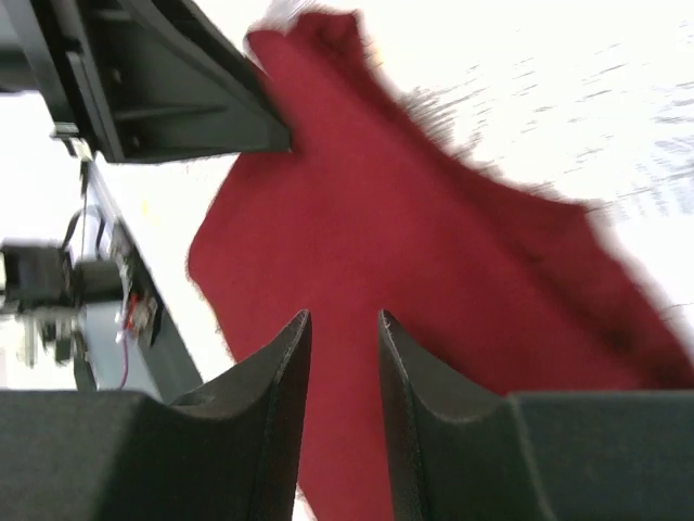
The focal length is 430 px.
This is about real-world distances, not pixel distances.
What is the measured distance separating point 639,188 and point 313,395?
168mm

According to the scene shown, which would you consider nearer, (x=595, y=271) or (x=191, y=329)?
(x=595, y=271)

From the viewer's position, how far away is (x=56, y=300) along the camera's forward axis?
1.546 feet

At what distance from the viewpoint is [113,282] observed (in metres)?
0.527

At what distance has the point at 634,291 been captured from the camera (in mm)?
132

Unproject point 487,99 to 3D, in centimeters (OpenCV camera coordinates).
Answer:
(5.6, -6.7, 17.0)

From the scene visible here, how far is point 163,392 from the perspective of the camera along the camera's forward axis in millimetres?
499

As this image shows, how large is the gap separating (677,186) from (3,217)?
34.53 inches

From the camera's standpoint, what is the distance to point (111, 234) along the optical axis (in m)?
0.612

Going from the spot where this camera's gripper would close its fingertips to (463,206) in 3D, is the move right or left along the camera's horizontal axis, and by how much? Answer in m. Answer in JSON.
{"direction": "right", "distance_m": 0.045}

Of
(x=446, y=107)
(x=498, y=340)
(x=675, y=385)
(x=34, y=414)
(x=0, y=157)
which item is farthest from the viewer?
(x=0, y=157)

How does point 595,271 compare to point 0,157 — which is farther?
point 0,157

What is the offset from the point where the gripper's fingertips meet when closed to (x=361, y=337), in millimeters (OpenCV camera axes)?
(8, 14, 50)

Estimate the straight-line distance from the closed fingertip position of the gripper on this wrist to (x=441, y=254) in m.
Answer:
0.048

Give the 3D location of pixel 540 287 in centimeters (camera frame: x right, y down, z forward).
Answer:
(6.4, 0.7, 14.1)

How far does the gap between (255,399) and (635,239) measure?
0.421 ft

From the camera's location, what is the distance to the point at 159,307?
0.488m

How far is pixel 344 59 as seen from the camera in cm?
21.6

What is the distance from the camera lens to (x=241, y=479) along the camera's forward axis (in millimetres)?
58

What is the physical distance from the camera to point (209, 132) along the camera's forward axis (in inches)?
8.03

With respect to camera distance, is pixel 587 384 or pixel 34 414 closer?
pixel 34 414

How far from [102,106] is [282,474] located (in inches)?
6.70

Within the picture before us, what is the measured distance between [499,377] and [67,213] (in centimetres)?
83.3

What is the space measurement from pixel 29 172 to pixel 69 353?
0.506 meters

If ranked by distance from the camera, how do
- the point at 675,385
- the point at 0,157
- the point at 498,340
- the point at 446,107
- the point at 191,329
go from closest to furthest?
the point at 675,385
the point at 498,340
the point at 446,107
the point at 191,329
the point at 0,157

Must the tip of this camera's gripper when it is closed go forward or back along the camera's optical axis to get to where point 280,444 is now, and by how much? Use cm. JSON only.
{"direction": "back", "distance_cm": 6.8}

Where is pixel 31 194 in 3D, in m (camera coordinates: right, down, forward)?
(-0.526, -0.118, 0.702)
